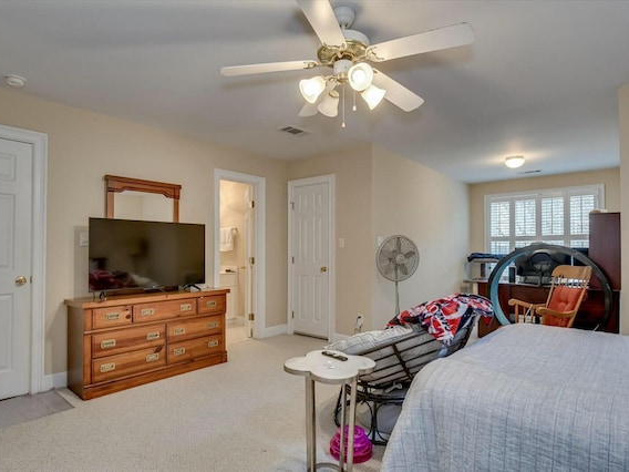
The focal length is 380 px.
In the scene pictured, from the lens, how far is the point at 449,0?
6.03 feet

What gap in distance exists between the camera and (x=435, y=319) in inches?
88.4

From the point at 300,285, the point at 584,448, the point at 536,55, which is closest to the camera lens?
the point at 584,448

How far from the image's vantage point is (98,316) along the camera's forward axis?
3018 mm

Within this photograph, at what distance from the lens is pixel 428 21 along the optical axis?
2.01 meters

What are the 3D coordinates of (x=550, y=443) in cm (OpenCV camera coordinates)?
(72, 64, 116)

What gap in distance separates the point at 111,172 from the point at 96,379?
1.79m

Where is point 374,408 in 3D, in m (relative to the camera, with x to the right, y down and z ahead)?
(0.37, 1.05, 2.33)

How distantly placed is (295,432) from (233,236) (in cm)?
364

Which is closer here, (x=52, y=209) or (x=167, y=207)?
(x=52, y=209)

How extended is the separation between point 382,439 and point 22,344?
2.84 metres

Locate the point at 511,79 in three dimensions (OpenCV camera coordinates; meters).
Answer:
(1.41, -1.12, 2.72)

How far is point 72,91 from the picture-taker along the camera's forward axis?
117 inches

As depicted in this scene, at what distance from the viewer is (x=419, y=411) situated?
142cm

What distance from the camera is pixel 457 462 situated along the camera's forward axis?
1.30 m

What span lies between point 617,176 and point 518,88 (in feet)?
13.7

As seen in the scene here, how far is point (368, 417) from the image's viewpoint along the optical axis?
2.56 meters

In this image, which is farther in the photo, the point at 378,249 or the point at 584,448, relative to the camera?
the point at 378,249

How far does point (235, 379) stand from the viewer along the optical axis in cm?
339

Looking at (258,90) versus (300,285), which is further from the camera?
(300,285)

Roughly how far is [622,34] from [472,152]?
269cm

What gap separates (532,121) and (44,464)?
4492 mm

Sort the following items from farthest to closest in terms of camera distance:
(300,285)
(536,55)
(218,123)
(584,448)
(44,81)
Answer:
(300,285) → (218,123) → (44,81) → (536,55) → (584,448)
